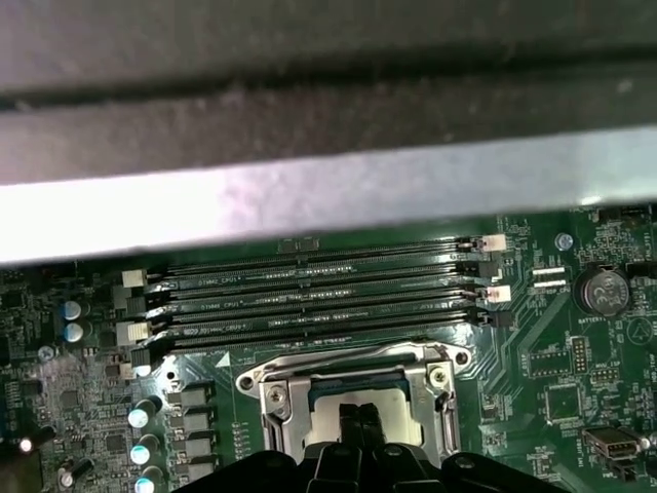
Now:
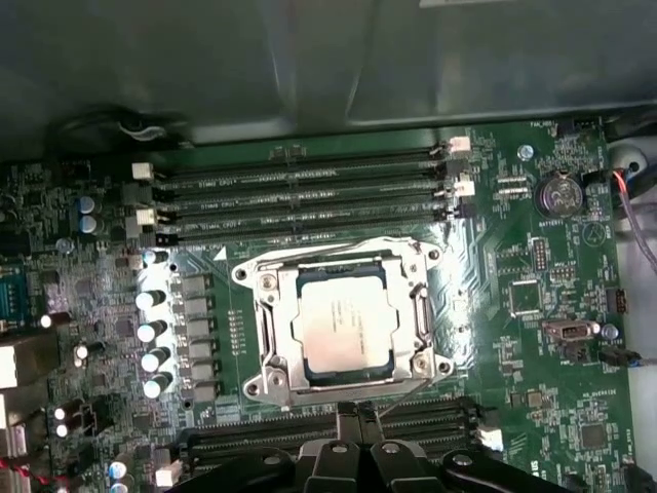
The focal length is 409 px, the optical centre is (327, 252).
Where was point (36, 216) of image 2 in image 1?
[16, 319]
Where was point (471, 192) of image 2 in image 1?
[507, 297]
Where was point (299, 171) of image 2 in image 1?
[310, 266]
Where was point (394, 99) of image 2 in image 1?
hidden
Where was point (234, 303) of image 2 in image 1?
[239, 414]
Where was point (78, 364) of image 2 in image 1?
[64, 485]
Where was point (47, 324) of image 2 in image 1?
[28, 447]
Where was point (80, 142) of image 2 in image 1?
hidden
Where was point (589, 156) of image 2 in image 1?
[635, 244]
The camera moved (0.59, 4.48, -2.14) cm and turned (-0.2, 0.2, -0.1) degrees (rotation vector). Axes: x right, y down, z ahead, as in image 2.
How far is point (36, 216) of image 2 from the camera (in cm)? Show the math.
In image 1: (16, 319)
Lens distortion: small
With the camera's turn undone = (16, 319) rotated by (0.2, -0.2, 0.1) degrees = (14, 317)
Disparity in y = 317 - 216 = 101 px
Pixels from centre = 317 - 252 = 65 px
Depth = (focal length · move down - pixels from centre · move ahead) / disparity = (409 · 4.48 - 65 · (-2.14)) / 101 = (1832.32 - (-139.1)) / 101 = 1971.42 / 101 = 19.5 cm
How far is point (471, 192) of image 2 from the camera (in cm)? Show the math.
In image 1: (507, 297)
Lens distortion: small
With the camera's turn undone = (507, 297) rotated by (0.2, -0.2, 0.1) degrees = (505, 296)
Disparity in y = 296 - 192 = 104 px
Pixels from centre = 296 - 252 = 44 px
Depth = (focal length · move down - pixels from centre · move ahead) / disparity = (409 · 4.48 - 44 · (-2.14)) / 104 = (1832.32 - (-94.16)) / 104 = 1926.48 / 104 = 18.5 cm
